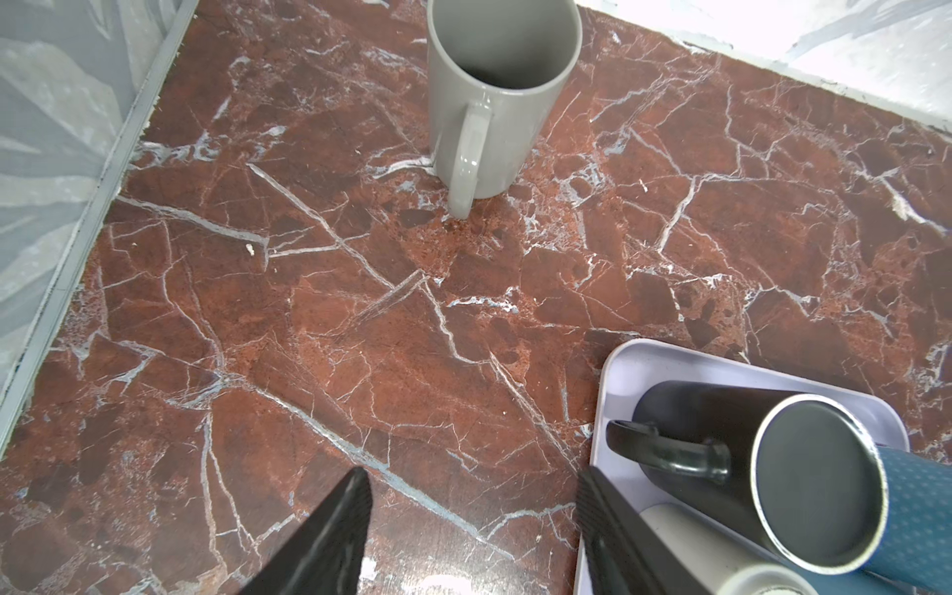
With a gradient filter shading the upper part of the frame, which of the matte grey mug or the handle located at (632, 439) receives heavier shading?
The matte grey mug.
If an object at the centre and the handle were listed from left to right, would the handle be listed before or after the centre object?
After.
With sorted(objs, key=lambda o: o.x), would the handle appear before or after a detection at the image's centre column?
After.
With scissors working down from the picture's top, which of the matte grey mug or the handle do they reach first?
The matte grey mug.
